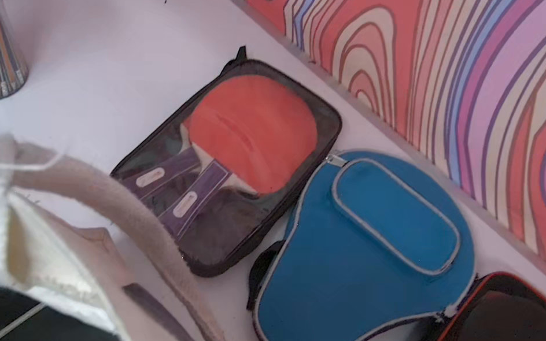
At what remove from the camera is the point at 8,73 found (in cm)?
45.3

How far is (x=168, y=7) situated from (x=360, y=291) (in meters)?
0.476

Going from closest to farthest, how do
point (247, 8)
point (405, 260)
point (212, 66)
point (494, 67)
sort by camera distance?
point (405, 260) < point (494, 67) < point (212, 66) < point (247, 8)

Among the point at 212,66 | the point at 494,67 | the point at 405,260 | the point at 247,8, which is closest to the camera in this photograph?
the point at 405,260

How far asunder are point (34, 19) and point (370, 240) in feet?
1.743

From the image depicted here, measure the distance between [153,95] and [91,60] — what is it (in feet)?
0.330

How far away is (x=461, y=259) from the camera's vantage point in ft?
1.491

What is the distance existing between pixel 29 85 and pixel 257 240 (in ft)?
1.149

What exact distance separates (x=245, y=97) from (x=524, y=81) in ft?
1.020

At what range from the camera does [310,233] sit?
1.436 feet

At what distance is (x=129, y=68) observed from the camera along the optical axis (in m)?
0.530

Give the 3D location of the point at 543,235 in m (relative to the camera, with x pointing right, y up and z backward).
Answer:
(0.336, -0.081, -0.539)

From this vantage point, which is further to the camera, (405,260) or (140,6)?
(140,6)

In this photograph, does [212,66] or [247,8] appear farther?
[247,8]

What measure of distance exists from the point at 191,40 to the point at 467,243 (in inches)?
17.32

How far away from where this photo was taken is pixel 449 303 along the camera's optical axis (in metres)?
0.424

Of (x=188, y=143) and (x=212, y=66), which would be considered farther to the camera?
(x=212, y=66)

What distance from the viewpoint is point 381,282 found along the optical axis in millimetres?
421

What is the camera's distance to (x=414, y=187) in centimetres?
49.8

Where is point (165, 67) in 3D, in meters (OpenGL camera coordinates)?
(-0.154, 0.132, -0.547)

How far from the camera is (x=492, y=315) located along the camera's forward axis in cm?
43.1

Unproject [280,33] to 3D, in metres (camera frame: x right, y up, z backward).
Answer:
(0.006, 0.204, -0.672)

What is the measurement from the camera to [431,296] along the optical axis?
0.424 meters
